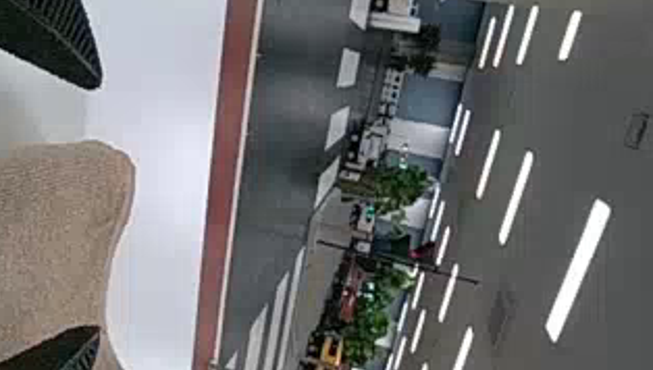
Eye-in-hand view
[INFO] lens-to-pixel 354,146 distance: 9.78 metres
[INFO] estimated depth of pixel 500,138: 8.12 metres
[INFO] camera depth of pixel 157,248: 0.43 metres
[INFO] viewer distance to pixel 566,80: 5.54 metres
